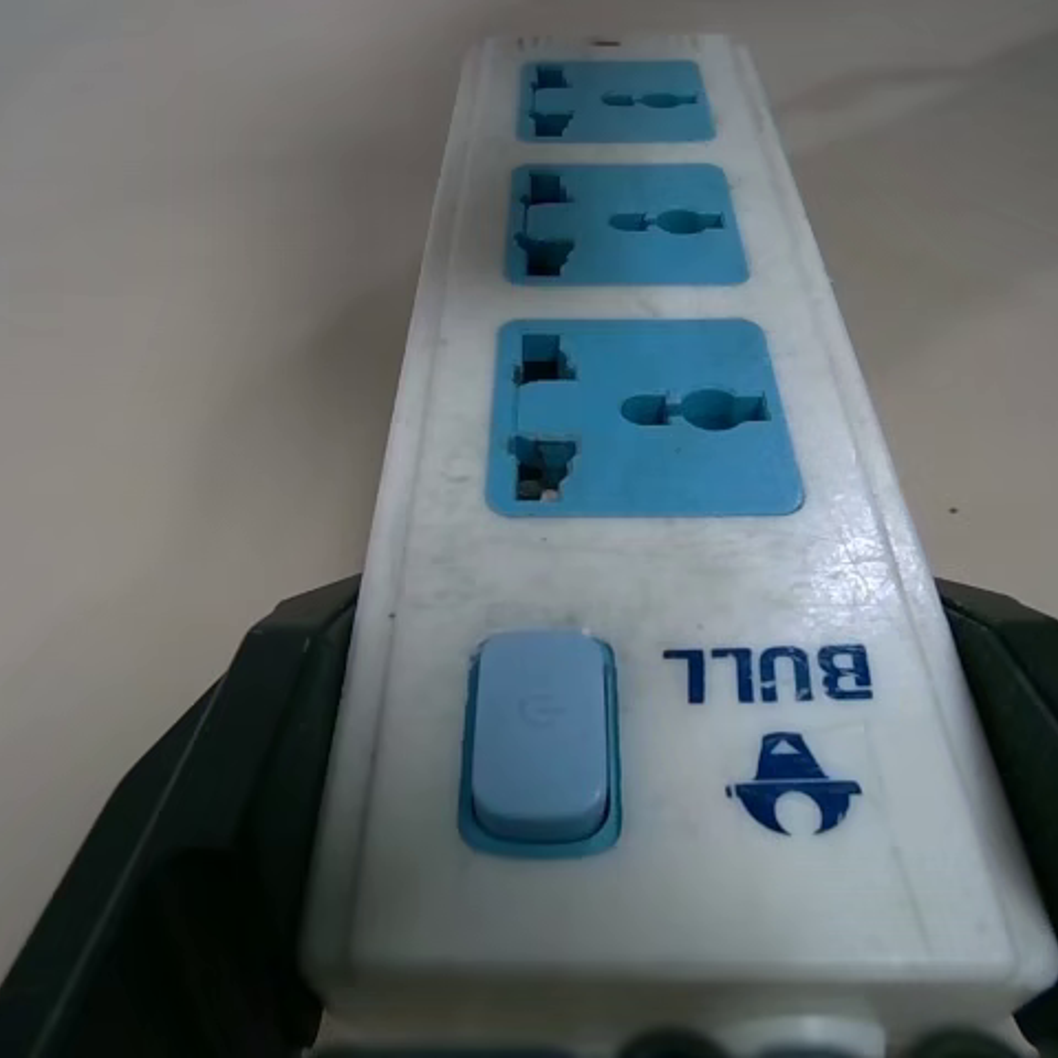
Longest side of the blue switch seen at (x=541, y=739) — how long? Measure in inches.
Approximately 0.7 in.
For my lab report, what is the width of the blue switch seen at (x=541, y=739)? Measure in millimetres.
Somewhere near 12 mm.
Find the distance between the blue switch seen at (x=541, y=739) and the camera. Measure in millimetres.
Roughly 69 mm.
